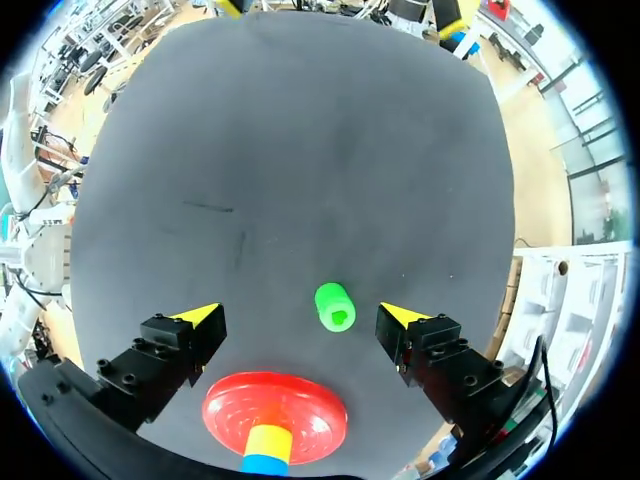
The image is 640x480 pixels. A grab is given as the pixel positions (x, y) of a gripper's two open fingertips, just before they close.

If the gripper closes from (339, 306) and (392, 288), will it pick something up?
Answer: No

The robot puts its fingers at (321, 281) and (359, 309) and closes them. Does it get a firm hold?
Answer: Yes

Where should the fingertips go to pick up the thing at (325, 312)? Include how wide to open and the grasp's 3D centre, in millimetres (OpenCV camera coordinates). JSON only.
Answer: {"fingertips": [[305, 311], [360, 293]], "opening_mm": 47, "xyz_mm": [20, 55, 162]}

